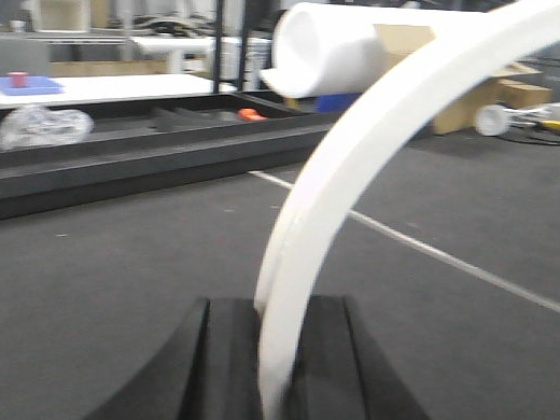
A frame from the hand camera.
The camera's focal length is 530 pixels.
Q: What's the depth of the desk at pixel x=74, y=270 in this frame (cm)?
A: approx. 79.9 centimeters
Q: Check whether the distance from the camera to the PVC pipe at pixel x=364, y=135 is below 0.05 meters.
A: no
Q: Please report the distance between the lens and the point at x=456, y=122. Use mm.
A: approx. 1812 millimeters
